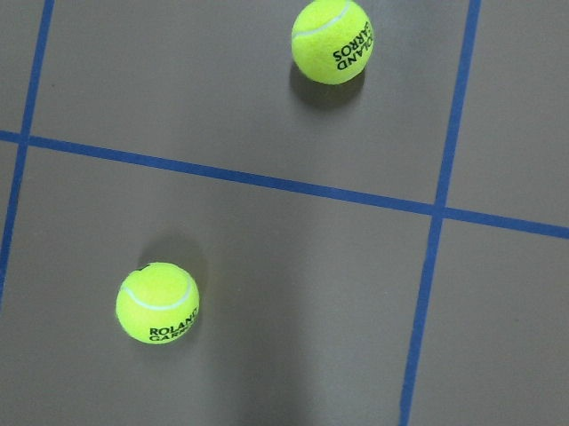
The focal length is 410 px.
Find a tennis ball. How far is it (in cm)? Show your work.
Pixel: (158, 296)
Endpoints: (116, 303), (198, 303)
Apparent size = 198 - 116 = 82 px
Real size ≈ 6.5 cm
Depth = focal length * real size / apparent size = 410 * 6.5 / 82 = 32.5 cm
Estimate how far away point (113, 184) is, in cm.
39.5
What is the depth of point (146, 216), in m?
0.392
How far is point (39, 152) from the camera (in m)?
0.402
